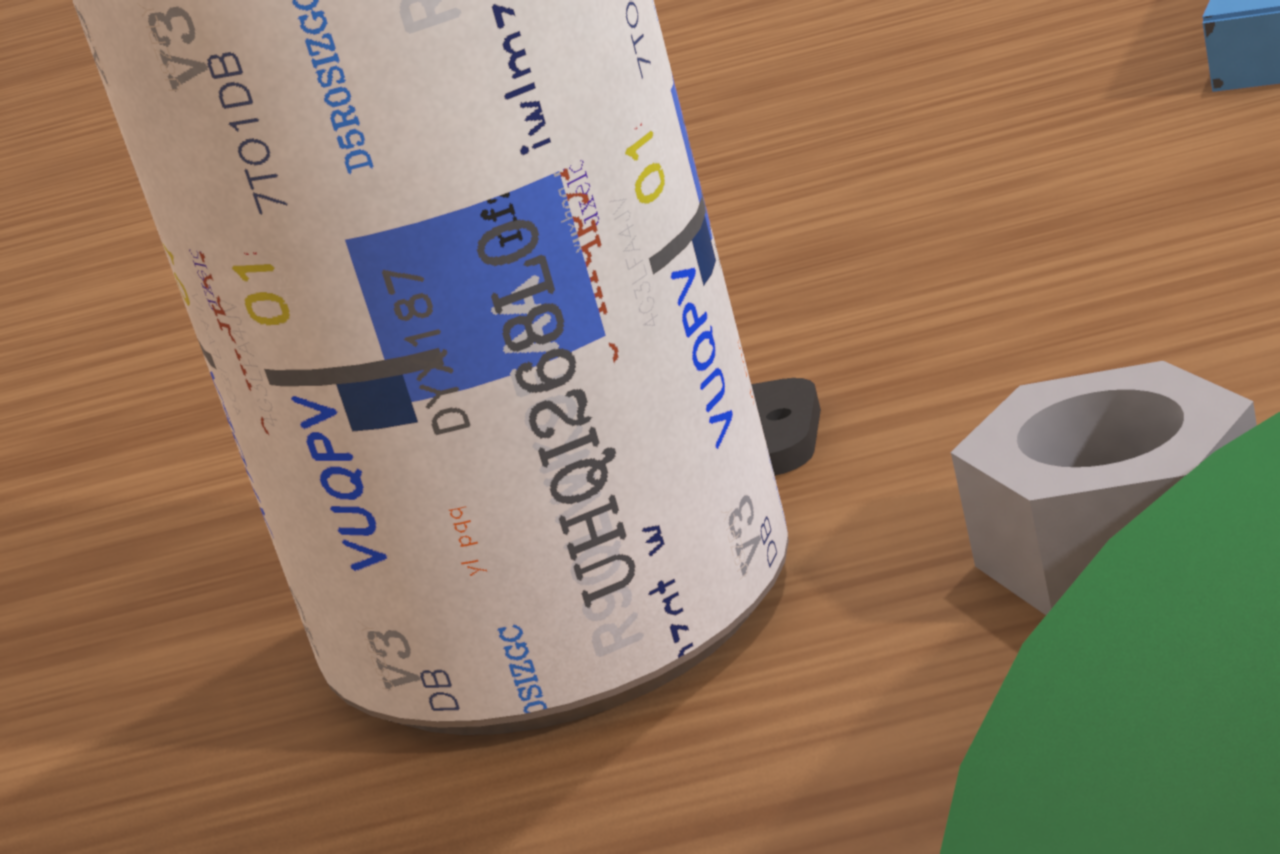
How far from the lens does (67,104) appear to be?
68.7 centimetres

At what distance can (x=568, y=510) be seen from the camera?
24.4cm

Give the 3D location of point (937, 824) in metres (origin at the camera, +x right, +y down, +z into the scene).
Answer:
(0.032, 0.042, 0.222)

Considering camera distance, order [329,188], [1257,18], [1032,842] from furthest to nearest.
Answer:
[1257,18], [329,188], [1032,842]

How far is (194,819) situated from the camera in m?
0.261

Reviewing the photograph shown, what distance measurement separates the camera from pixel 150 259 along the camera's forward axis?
1.623 ft

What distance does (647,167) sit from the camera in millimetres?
242

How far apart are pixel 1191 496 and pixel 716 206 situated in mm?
208

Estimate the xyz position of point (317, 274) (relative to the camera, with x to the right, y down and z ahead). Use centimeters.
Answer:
(-3.6, -1.7, 23.2)

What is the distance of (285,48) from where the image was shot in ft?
0.722

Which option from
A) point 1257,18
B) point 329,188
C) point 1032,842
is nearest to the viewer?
point 1032,842

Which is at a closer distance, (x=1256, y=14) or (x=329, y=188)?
(x=329, y=188)

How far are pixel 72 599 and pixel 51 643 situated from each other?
0.014 m

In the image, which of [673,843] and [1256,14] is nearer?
[673,843]

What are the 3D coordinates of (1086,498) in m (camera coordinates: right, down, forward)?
(0.052, 0.008, 0.244)

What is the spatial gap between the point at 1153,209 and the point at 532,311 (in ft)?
0.543

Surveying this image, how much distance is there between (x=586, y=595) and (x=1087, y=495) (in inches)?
2.37

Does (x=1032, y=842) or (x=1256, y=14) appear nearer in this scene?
(x=1032, y=842)

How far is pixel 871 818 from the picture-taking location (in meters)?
0.226

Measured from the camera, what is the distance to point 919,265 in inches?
14.46

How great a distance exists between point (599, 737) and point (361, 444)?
47 mm

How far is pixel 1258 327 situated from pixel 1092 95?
0.129 meters

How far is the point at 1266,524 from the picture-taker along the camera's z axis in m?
0.225
